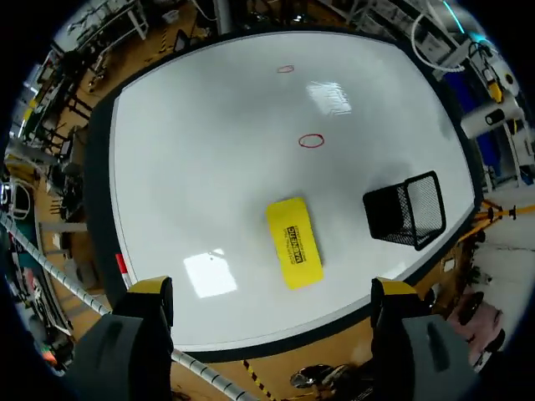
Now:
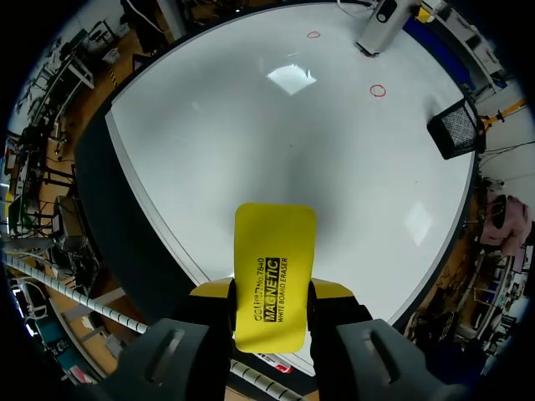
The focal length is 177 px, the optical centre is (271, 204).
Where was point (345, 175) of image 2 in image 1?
[217, 210]
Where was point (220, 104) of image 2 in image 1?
[169, 126]
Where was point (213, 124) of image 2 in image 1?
[158, 141]
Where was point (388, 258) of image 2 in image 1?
[232, 291]
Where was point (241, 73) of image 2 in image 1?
[195, 102]
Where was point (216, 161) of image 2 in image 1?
[149, 168]
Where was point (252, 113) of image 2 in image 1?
[181, 140]
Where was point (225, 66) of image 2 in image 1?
[190, 91]
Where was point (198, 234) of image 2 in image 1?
[127, 207]
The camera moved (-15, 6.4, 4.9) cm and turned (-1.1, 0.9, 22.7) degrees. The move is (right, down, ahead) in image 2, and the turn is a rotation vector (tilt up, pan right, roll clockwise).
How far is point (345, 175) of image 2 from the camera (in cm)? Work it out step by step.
Match in image 1: (217, 210)
Lens distortion: too large to triangulate
Depth ≈ 18.0 cm
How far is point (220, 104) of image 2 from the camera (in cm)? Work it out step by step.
Match in image 1: (169, 126)
Lens distortion: too large to triangulate
Depth ≈ 18.4 cm
